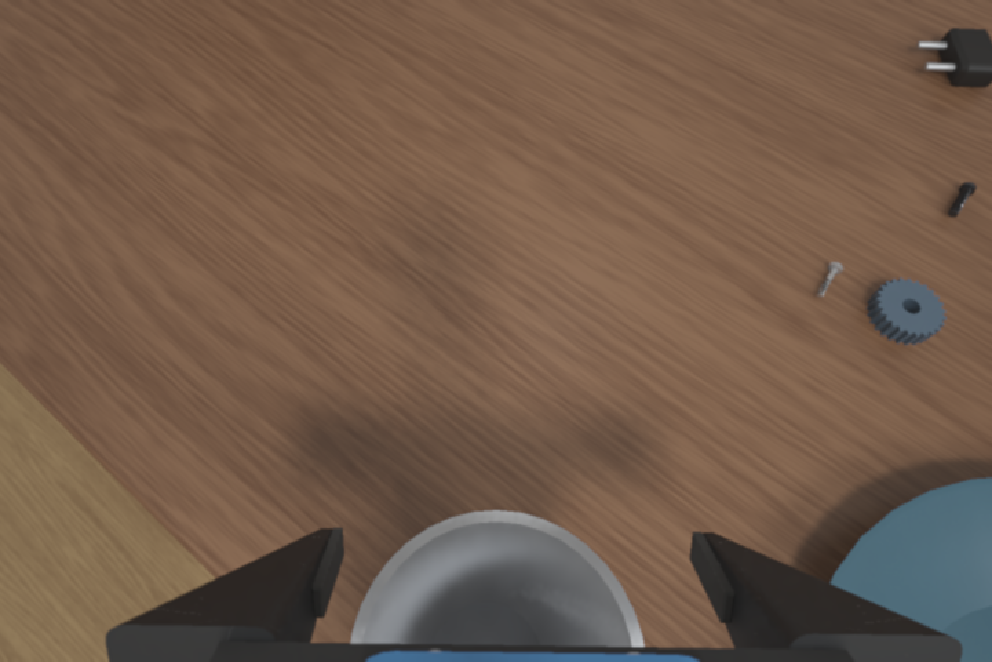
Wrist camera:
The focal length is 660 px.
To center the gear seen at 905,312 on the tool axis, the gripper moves 0.200 m to the right and 0.013 m up.
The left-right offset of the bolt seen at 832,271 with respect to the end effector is 0.173 m to the right.
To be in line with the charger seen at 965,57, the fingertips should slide 0.282 m to the right.
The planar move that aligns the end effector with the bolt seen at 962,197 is 0.255 m to the right and 0.063 m up.
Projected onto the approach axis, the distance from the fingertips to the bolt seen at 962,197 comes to 0.229 m.
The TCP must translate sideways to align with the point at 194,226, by 0.164 m to the left.
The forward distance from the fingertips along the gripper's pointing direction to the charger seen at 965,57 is 0.289 m.
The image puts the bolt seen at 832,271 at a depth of 0.343 m.
